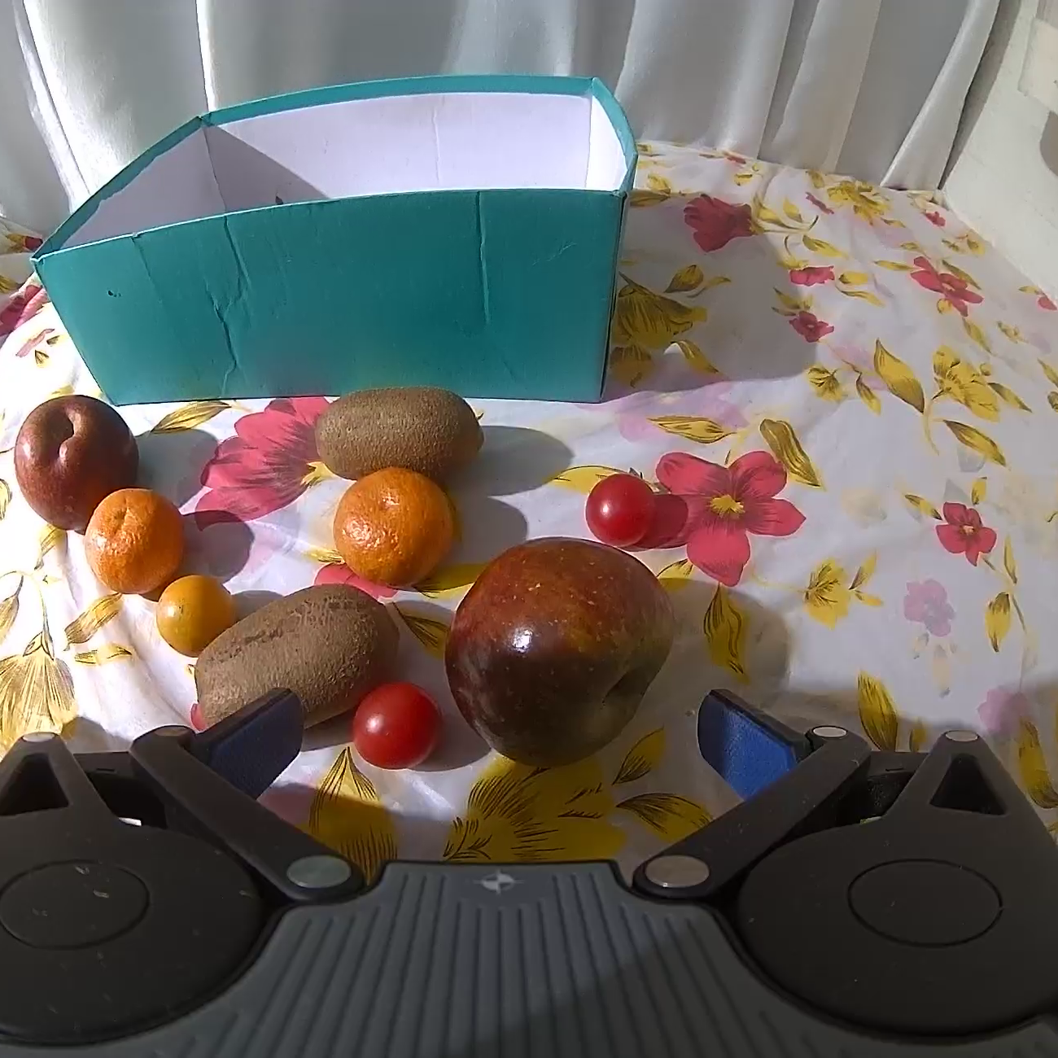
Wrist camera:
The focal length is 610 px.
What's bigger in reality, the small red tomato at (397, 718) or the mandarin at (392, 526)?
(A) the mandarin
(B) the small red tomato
A
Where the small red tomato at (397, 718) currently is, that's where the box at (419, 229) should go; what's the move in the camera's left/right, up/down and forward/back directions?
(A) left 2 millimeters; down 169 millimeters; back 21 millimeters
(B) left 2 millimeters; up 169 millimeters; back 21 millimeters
A
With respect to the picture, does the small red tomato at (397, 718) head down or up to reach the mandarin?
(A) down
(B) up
B
